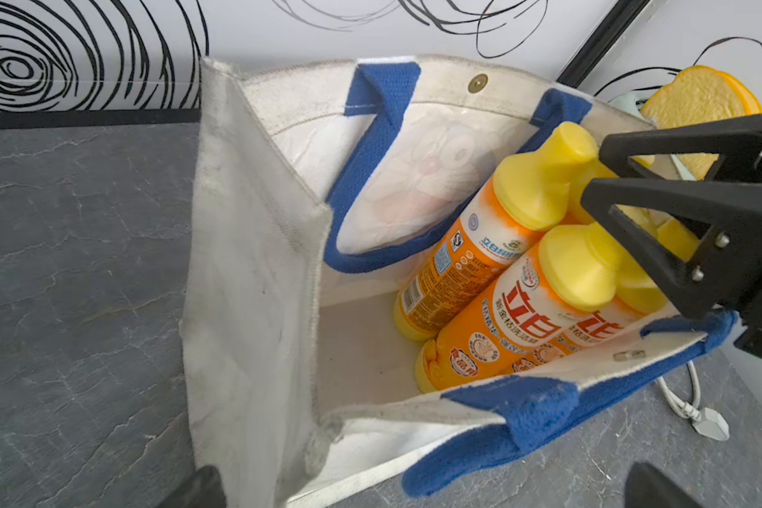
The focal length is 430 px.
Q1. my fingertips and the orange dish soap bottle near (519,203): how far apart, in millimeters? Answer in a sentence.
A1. The orange dish soap bottle near (519,203) lies roughly 198 millimetres from the fingertips.

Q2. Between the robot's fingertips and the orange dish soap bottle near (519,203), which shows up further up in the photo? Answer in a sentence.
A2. In the photo, the orange dish soap bottle near (519,203) appears further up.

